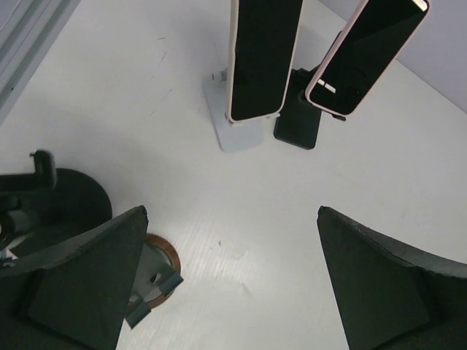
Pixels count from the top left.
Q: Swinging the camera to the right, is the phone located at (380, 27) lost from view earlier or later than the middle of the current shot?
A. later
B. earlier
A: A. later
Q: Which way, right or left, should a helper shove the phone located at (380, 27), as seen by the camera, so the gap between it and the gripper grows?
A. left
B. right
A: B. right
